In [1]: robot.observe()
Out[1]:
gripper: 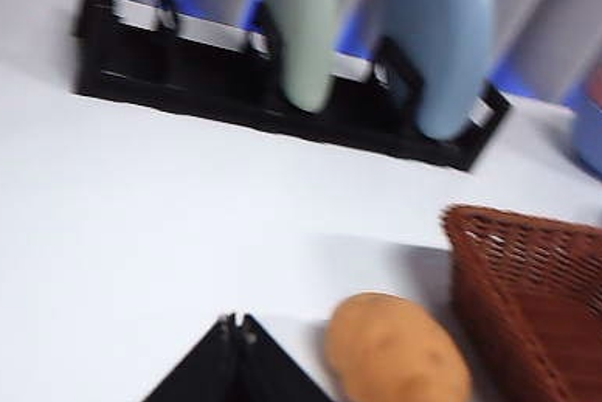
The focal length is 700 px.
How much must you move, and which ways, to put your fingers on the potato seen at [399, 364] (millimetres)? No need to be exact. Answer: 85 right / 138 down / 198 forward
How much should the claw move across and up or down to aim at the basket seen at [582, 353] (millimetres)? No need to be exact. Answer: 243 right / 206 down
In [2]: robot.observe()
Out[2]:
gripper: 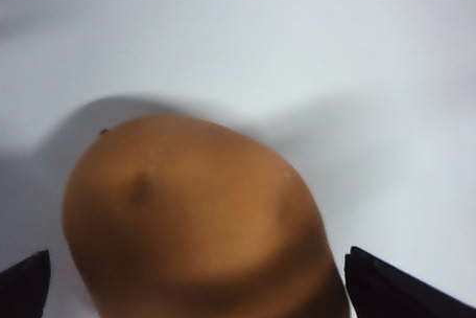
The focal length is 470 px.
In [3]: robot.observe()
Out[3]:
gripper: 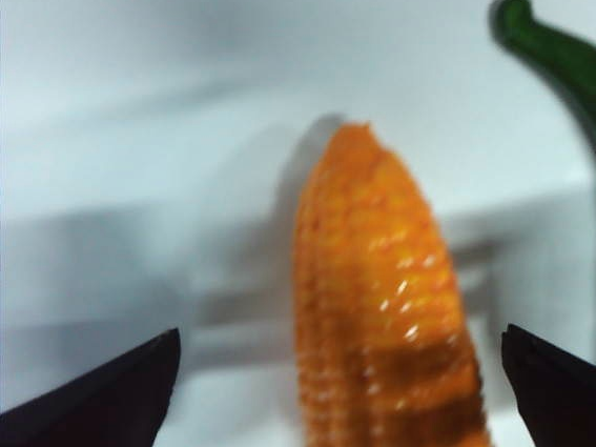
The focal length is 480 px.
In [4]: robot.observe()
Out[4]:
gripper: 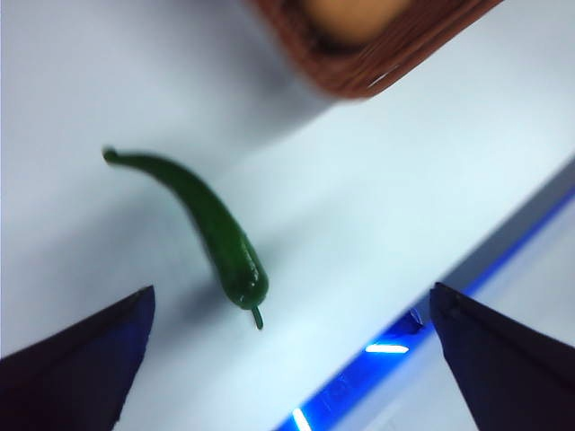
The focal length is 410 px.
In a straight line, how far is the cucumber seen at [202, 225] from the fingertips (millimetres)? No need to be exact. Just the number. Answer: 169
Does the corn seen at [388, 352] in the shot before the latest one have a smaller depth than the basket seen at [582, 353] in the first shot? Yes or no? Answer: yes
